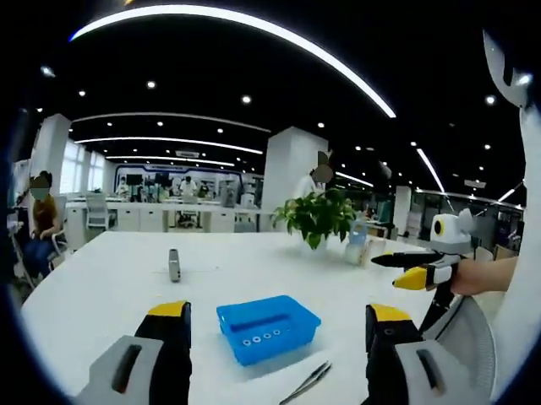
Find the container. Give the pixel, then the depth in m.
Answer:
(292, 313), 0.357 m

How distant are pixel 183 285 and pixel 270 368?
0.34 metres

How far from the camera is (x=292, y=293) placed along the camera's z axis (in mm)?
489

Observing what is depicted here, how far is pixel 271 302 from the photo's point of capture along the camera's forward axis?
35.7 centimetres

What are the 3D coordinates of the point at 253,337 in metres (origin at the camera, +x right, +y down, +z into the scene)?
(-0.055, 0.227, 0.286)

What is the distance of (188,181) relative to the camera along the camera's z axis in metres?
4.51

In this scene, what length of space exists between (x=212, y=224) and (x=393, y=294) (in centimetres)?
256.3

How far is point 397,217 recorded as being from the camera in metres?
4.90

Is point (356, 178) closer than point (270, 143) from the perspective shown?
No

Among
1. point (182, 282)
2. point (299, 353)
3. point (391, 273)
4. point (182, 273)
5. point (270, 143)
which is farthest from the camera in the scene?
point (270, 143)

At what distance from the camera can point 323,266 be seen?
730mm

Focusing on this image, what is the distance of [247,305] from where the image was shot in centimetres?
32.5

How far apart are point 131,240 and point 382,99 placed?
2680mm

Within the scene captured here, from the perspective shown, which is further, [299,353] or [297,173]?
[297,173]

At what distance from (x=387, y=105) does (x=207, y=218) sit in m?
3.17

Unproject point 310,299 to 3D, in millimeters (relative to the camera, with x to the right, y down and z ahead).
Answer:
(80, 225, 457)

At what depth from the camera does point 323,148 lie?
3332 mm

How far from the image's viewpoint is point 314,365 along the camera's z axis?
224 millimetres
